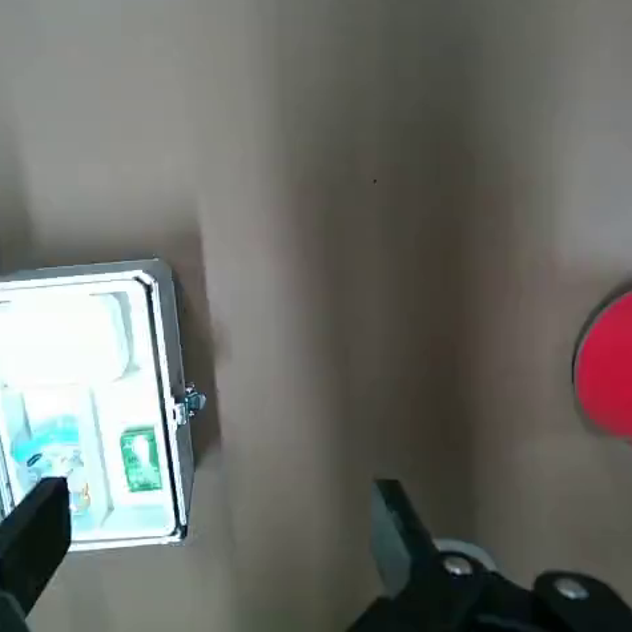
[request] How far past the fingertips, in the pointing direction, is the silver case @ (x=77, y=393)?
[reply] 0.309 m.
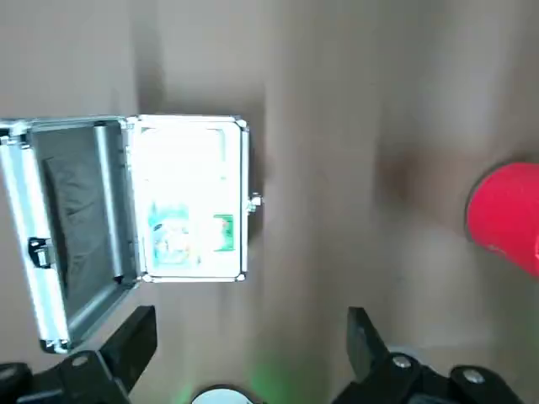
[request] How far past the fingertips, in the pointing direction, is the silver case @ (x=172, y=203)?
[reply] 0.350 m.
